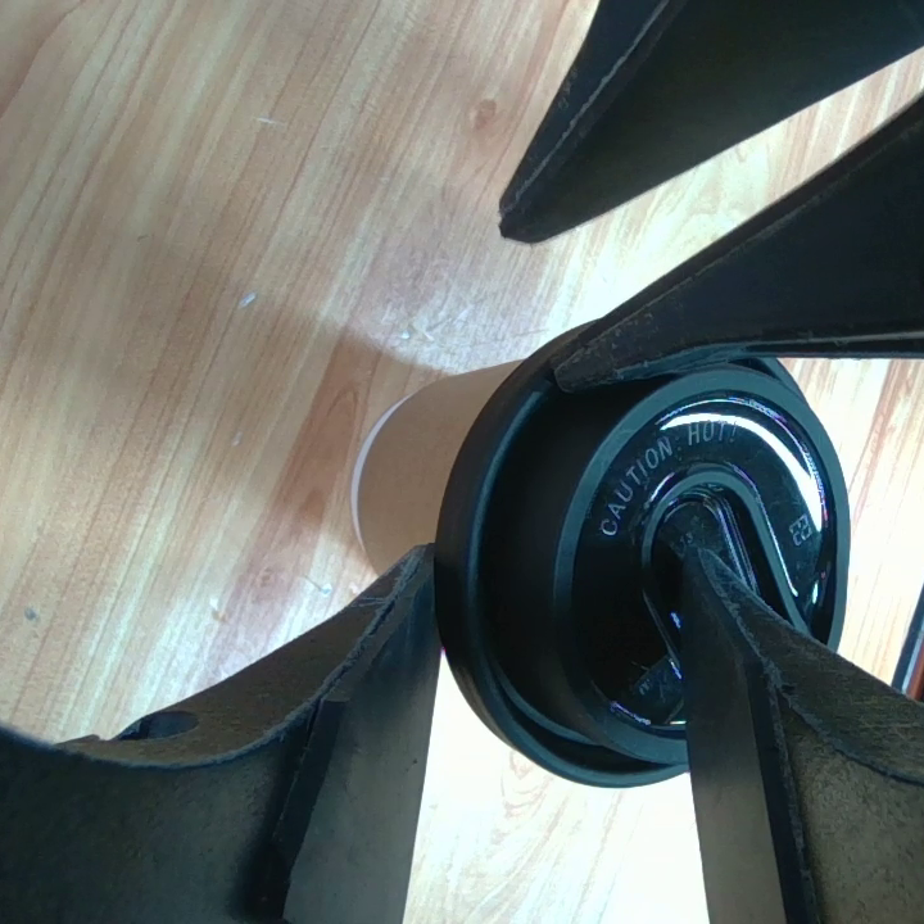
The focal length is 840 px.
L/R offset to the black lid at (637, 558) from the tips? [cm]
Right by 1.3 cm
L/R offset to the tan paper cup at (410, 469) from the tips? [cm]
Left by 3.3 cm
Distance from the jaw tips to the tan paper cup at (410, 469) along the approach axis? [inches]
1.4 in
